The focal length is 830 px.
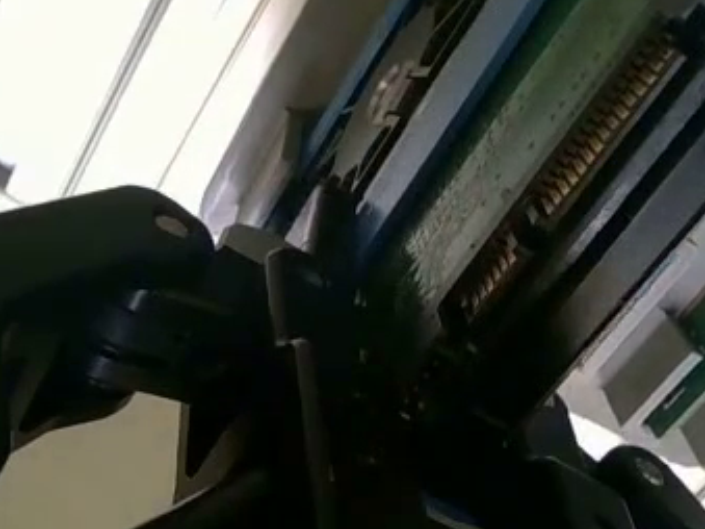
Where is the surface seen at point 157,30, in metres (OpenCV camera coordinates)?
(-0.054, -0.065, 0.231)

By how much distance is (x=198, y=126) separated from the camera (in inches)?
9.63

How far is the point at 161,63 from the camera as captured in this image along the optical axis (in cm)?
23.6

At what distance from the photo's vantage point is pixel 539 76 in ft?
0.377

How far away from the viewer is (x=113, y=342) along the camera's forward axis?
4.01 inches

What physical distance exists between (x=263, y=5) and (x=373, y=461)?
0.560 ft

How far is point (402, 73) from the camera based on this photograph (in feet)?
0.560

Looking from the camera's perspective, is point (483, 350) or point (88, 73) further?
point (88, 73)

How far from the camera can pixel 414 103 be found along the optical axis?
15.7 cm

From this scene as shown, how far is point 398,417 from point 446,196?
0.042 metres

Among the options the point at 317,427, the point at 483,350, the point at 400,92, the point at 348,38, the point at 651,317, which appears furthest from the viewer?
the point at 651,317

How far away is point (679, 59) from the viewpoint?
9.4cm

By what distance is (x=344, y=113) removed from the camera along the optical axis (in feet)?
0.667

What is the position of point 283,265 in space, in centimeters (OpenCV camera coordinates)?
(-1.0, 0.0, 11.8)

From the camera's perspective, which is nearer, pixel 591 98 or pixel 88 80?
pixel 591 98

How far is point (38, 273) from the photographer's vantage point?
89 mm

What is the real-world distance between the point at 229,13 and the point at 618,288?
0.526ft

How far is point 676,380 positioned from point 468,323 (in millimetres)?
168

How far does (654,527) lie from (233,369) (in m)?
0.059

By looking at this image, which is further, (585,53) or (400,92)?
(400,92)

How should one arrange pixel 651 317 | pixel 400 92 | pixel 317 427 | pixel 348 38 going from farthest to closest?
1. pixel 651 317
2. pixel 348 38
3. pixel 400 92
4. pixel 317 427

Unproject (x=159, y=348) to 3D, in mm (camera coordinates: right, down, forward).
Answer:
(-25, 11, 104)

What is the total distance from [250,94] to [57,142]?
6.1cm
